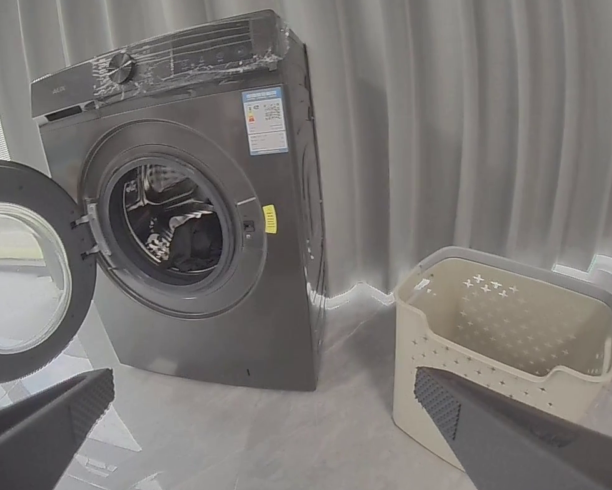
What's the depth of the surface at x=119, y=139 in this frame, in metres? 0.558 m.
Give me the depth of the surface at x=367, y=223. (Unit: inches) 42.4 in.
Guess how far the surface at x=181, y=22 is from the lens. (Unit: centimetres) 80.8 cm.
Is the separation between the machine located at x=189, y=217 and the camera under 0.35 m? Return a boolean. False
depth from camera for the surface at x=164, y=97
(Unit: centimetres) 50.5 cm.
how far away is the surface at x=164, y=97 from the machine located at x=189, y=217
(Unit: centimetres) 35.9 cm.
